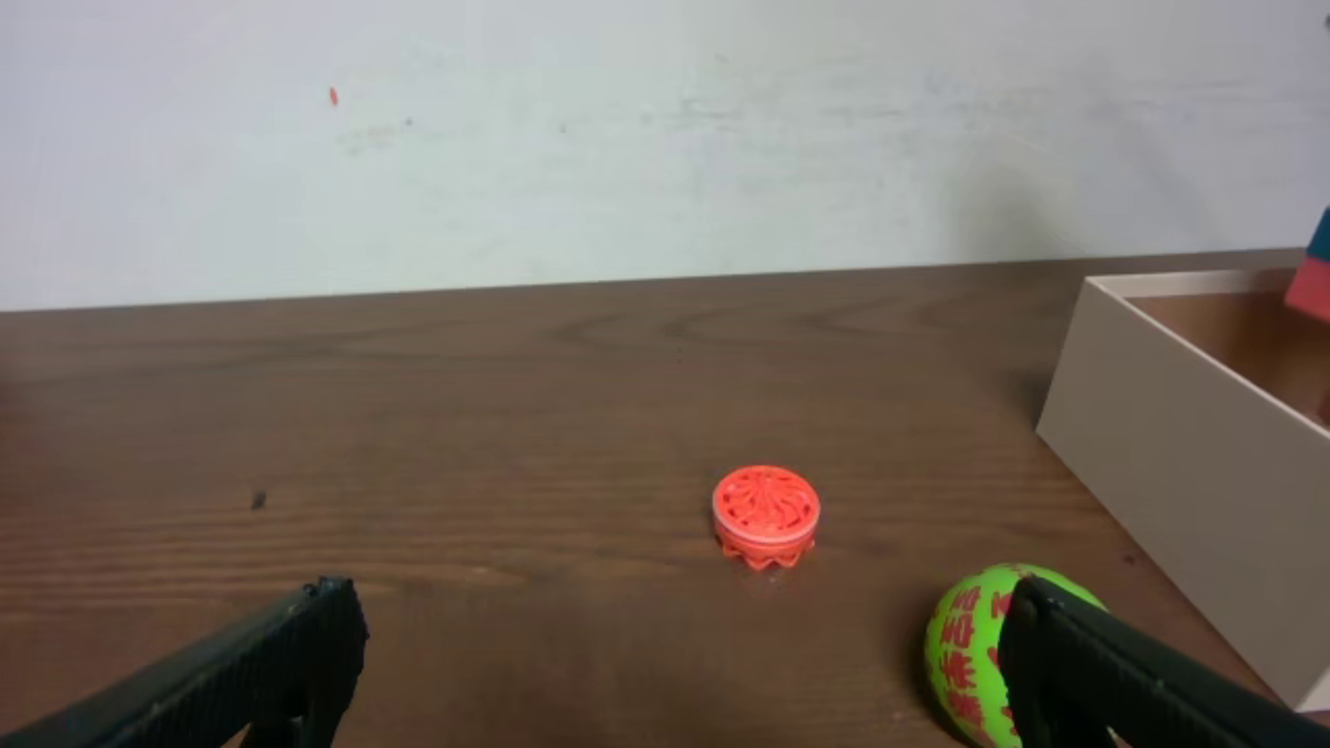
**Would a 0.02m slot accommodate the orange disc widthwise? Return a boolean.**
False

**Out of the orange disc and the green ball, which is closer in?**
The green ball.

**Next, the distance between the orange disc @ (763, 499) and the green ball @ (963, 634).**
About 0.12m.

